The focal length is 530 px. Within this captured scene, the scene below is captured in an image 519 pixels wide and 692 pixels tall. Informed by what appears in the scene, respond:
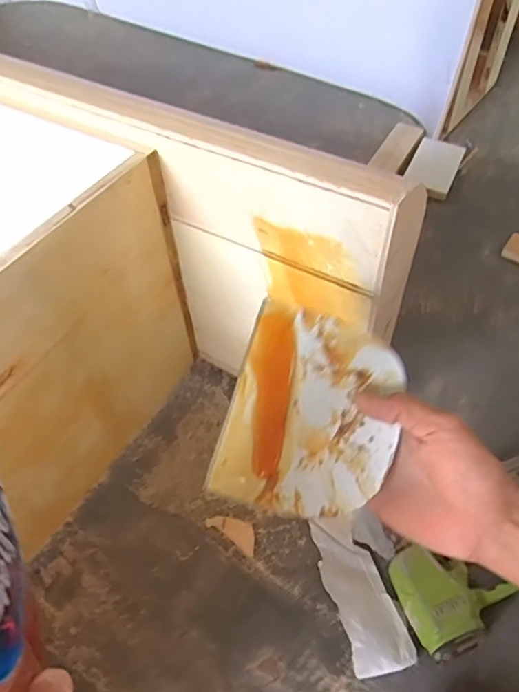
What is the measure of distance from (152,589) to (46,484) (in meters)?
0.166

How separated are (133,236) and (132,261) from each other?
2.7 cm

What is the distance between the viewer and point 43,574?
2.026 feet

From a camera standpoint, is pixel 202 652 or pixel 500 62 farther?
pixel 500 62

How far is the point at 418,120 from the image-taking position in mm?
1118

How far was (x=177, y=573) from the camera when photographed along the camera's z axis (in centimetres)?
59.4

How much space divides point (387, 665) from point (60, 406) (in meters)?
0.425

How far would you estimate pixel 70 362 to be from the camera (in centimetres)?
52.0

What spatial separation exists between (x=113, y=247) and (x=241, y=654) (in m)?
0.440

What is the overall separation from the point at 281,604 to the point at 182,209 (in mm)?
441

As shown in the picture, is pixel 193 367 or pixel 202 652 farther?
pixel 193 367

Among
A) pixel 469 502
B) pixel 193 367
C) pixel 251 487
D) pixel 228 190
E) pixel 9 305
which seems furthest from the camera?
pixel 193 367

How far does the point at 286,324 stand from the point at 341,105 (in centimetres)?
97.5

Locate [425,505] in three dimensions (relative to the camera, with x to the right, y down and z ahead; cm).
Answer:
(11.2, 10.8, 35.5)

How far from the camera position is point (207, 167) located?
1.571 feet

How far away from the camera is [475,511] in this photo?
330 millimetres

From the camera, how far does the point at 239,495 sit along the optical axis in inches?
14.30

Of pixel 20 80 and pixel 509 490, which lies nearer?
pixel 509 490

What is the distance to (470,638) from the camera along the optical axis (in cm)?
51.0

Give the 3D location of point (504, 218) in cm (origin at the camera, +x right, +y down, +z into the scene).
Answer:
(44.3, -23.1, 95.2)

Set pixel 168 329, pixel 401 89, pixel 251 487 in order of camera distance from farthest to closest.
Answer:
pixel 401 89 > pixel 168 329 > pixel 251 487

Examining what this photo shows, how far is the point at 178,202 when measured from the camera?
54.2 cm

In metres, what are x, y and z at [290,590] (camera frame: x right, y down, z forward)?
(0.035, 0.275, 0.590)
